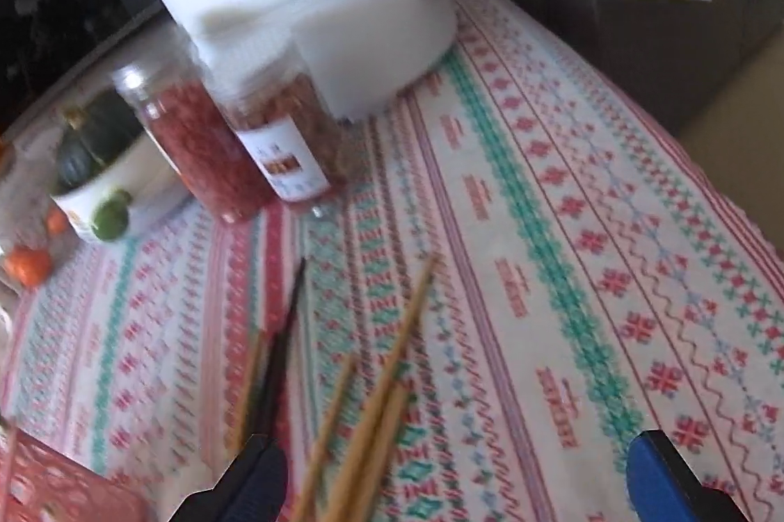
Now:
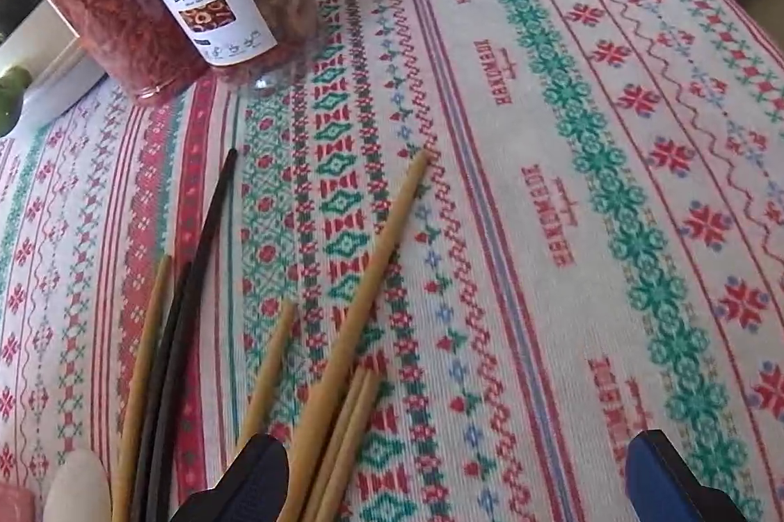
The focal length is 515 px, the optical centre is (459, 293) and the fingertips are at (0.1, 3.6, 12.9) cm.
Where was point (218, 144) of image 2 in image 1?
[290, 254]
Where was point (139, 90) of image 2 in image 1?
[223, 214]
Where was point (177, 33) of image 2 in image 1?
[252, 173]
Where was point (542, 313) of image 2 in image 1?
[508, 346]
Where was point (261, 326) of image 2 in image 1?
[331, 369]
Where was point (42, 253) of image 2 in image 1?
[150, 331]
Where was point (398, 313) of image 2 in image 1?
[419, 353]
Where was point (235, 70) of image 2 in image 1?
[298, 202]
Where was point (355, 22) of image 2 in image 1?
[381, 165]
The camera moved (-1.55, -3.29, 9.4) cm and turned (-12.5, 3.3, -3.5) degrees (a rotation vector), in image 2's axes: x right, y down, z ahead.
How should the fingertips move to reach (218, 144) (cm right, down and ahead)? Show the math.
In image 1: (290, 254)
Lens distortion: too large to triangulate
Depth by eye: about 20.5 cm
Right of the camera: about -10.8 cm
Down from the camera: about -6.7 cm
From the fingertips = (right, down, depth) - fingertips = (-10.8, -6.7, 20.5) - (0.1, 3.6, 12.9) = (-10.9, -10.3, 7.6) cm
Between the fingers? no
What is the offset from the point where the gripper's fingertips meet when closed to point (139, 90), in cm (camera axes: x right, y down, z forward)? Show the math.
In image 1: (223, 214)
Lens distortion: too large to triangulate
Depth by eye: about 21.6 cm
Right of the camera: about -16.8 cm
Down from the camera: about -10.7 cm
From the fingertips = (right, down, depth) - fingertips = (-16.8, -10.7, 21.6) - (0.1, 3.6, 12.9) = (-16.9, -14.3, 8.7) cm
Between the fingers? no
